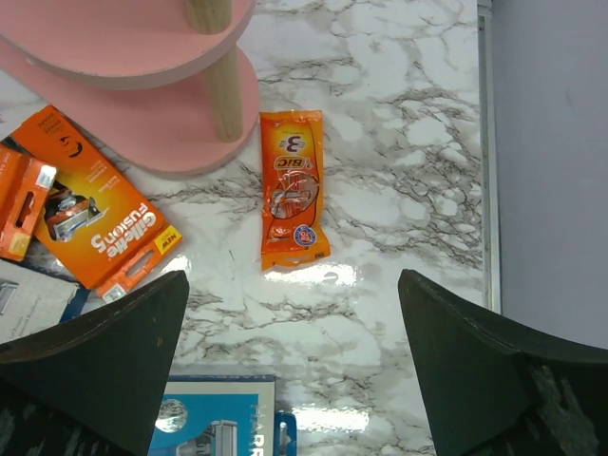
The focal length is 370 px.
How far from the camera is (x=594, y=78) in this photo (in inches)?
14.29

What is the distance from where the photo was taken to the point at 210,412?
33.9 cm

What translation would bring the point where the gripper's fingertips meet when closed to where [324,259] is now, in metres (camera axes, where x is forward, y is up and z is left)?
(0.267, -0.014, -0.026)

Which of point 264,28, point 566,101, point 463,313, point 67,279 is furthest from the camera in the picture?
point 264,28

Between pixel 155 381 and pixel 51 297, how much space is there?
0.293 m

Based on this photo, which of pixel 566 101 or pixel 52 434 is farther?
pixel 566 101

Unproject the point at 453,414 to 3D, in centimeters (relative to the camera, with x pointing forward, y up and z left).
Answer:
(9.6, -4.8, -3.8)

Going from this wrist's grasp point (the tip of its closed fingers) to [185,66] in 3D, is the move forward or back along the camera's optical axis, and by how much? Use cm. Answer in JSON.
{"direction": "forward", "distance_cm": 8.5}

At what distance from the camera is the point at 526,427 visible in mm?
66

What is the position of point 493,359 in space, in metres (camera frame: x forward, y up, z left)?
(0.075, -0.026, -0.038)

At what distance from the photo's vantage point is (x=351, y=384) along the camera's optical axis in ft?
1.288

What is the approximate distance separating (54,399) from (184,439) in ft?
1.017

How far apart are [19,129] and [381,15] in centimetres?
44.7

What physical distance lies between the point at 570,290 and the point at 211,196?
14.99 inches

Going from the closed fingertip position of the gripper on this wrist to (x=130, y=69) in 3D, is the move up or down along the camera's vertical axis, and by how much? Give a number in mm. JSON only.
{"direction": "up", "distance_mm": 117}

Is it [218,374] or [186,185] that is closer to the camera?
[218,374]

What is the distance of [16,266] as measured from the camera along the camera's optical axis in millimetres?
343

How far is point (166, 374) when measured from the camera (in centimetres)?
12.7

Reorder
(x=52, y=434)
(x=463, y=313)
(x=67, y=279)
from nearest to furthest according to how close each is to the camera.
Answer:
(x=52, y=434), (x=463, y=313), (x=67, y=279)

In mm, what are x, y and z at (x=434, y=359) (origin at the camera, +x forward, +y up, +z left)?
(109, -38, -38)

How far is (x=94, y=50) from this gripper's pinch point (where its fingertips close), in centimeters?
19.4

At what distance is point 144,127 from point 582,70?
45.6cm

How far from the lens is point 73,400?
0.077m

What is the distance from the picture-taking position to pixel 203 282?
394mm

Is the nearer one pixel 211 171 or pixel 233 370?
pixel 233 370

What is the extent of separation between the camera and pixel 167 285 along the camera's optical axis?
129 millimetres

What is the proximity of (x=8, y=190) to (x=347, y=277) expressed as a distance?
341mm
